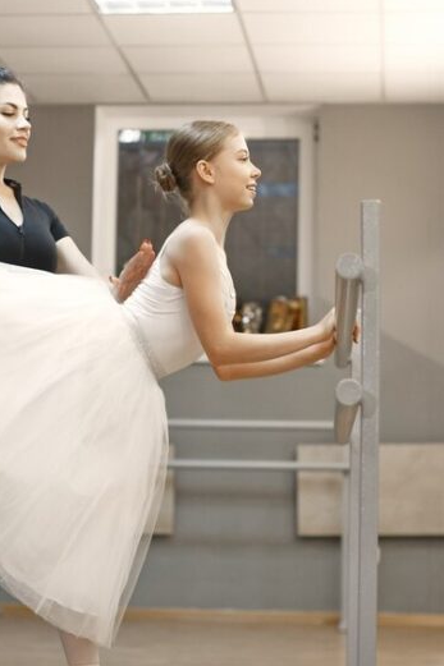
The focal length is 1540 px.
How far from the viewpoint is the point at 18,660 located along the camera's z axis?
536 centimetres

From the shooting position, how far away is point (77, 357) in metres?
2.85

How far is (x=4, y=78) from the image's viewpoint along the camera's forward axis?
315 cm

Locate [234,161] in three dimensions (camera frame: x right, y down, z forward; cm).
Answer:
(2, -32, 287)

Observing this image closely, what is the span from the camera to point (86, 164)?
7.79 m

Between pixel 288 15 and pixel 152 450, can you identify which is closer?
pixel 152 450

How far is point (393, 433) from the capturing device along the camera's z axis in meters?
7.50

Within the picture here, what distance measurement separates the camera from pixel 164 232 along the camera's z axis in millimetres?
7857

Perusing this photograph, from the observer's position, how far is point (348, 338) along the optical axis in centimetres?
242

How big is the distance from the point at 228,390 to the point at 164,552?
844 mm

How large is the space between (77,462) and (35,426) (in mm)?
102

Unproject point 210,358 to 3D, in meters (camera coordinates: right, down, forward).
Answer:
(-0.02, 0.05, 2.76)

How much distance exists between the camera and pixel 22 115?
317 cm

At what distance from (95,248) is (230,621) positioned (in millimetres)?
1981

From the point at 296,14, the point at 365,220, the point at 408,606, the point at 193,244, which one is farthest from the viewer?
the point at 408,606

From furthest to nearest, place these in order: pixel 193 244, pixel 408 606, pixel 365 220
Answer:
pixel 408 606
pixel 193 244
pixel 365 220

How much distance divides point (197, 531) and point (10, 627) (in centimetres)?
111

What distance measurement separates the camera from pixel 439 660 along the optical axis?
19.1 ft

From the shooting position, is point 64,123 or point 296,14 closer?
point 296,14

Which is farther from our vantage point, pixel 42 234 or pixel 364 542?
pixel 42 234

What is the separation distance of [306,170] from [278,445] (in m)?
1.42

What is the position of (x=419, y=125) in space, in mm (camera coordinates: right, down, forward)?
(967, -1019, 7626)

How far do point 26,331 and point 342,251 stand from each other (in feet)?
15.4
